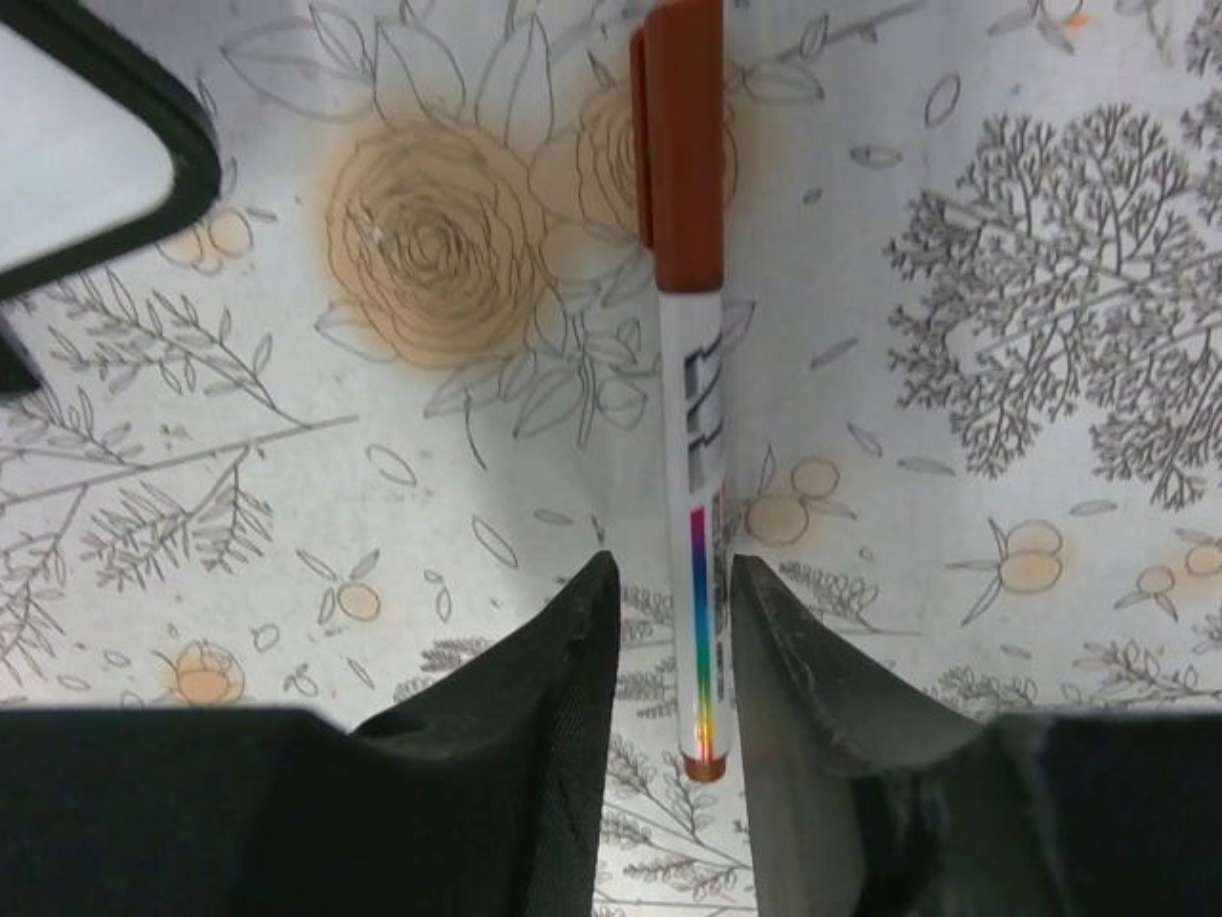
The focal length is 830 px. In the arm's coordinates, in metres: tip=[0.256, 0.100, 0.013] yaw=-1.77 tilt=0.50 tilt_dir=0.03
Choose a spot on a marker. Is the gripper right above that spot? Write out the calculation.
Marker: pixel (676, 46)
Where the gripper would land: (678, 564)
Error right in the image: about 0.000 m
Error up in the image: about 0.085 m
Image right, in the arm's axes = (cos(yaw), sin(yaw)) = (cos(-1.77), sin(-1.77)) = (-0.198, -0.980)
Image up, in the arm's axes = (-sin(yaw), cos(yaw)) = (0.980, -0.198)
Move = error right * image right + error up * image up = 0.000 * (-0.198, -0.980) + 0.085 * (0.980, -0.198) = (0.083, -0.017) m
Target = tip + move = (0.256, 0.100) + (0.083, -0.017) = (0.339, 0.083) m
Length of the move = sqrt(0.083^2 + (-0.017)^2) = 0.085 m
Lined up (within 0.02 m)? 0.085 >= 0.02, so no
